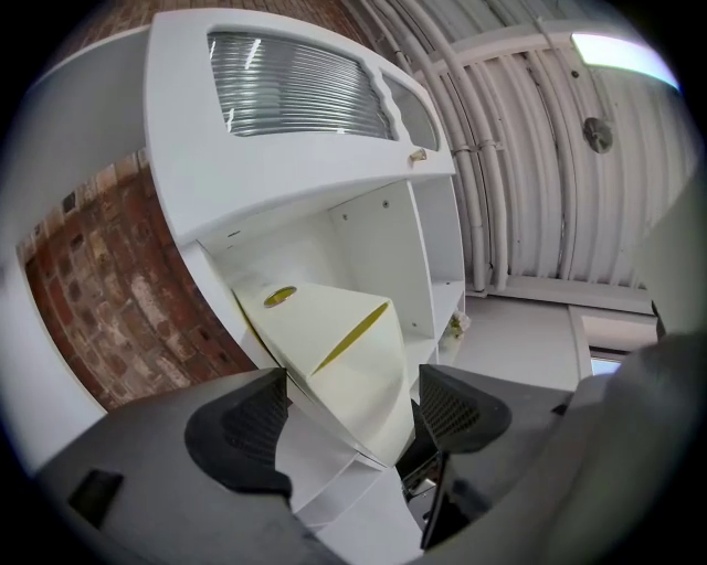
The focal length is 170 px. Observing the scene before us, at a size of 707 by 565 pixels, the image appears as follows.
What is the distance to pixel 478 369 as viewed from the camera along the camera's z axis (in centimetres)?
80.2

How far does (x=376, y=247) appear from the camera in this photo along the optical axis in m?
0.399

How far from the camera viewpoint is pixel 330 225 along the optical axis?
1.466 feet

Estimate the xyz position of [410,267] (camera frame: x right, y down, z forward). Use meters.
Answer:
(0.124, -0.032, 0.363)

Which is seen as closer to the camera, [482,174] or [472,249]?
[482,174]

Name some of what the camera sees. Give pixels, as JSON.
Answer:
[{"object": "box", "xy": [343, 353]}]

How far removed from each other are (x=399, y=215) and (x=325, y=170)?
0.211 m

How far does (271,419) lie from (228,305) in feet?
0.296

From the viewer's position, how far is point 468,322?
60.0cm

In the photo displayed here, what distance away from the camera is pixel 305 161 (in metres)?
0.125

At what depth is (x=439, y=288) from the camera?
2.029 feet

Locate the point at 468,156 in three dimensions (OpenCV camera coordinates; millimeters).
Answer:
(708, -782, 773)

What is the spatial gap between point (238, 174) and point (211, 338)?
0.413 metres

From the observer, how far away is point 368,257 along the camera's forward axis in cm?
43.3

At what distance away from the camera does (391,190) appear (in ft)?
0.963

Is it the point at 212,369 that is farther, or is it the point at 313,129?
the point at 212,369

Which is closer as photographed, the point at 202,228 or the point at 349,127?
the point at 202,228

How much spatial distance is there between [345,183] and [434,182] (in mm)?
495
